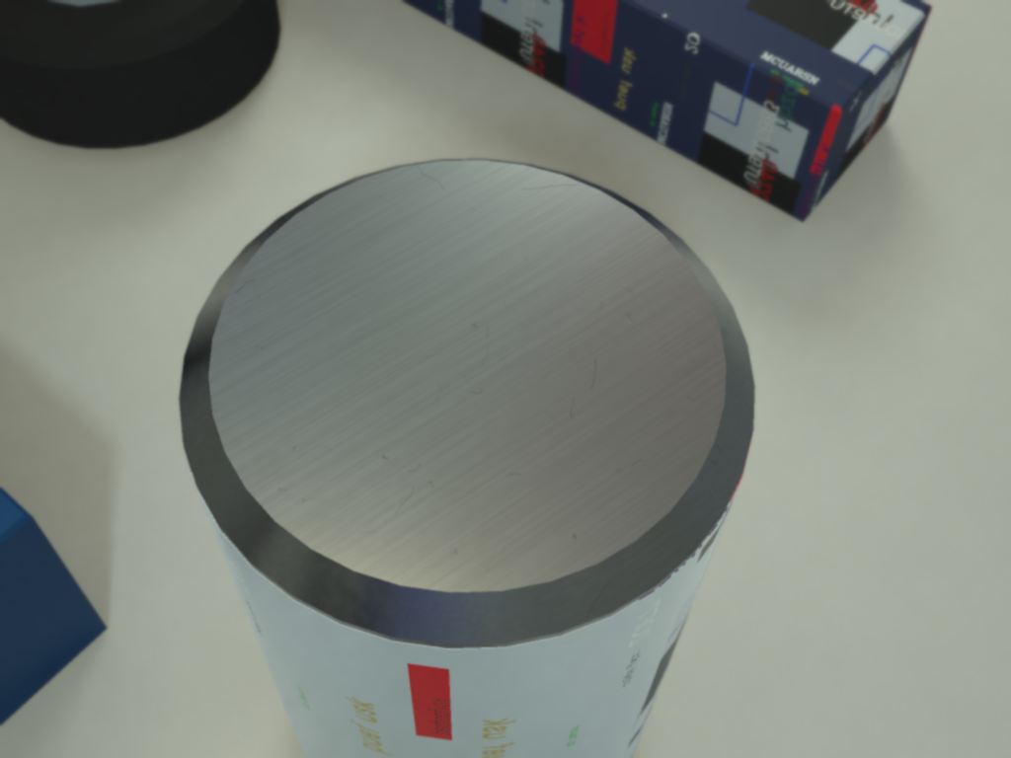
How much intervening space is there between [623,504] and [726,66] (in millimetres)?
185

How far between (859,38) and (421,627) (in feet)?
0.704

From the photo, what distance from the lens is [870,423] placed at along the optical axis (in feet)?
0.913

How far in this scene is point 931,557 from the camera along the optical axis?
0.261 meters

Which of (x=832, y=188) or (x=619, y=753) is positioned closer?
(x=619, y=753)

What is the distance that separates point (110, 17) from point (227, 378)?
7.44 inches

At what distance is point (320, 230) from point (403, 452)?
3.2 cm

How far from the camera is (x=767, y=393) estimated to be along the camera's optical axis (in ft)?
0.925

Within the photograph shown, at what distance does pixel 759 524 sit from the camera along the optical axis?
0.264m

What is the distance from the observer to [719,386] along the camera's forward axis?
0.138 m

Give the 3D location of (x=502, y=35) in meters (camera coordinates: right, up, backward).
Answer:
(-0.001, 0.092, -0.331)

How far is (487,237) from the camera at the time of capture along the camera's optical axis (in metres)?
0.148

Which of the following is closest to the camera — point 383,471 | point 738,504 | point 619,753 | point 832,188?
point 383,471

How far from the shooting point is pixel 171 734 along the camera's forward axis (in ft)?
0.778

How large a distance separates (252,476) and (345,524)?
1.2 centimetres

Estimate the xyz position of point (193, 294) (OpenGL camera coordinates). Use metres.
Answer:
(-0.074, 0.020, -0.293)

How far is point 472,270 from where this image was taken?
14.6 centimetres

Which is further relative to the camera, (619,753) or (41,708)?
(41,708)

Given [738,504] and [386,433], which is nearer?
[386,433]

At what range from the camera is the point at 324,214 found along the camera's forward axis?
150 mm

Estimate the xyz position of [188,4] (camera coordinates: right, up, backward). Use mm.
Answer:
(-76, 90, -296)

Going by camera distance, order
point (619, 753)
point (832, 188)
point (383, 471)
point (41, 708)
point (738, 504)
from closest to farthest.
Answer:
point (383, 471), point (619, 753), point (41, 708), point (738, 504), point (832, 188)

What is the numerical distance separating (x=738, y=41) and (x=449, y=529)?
0.639ft
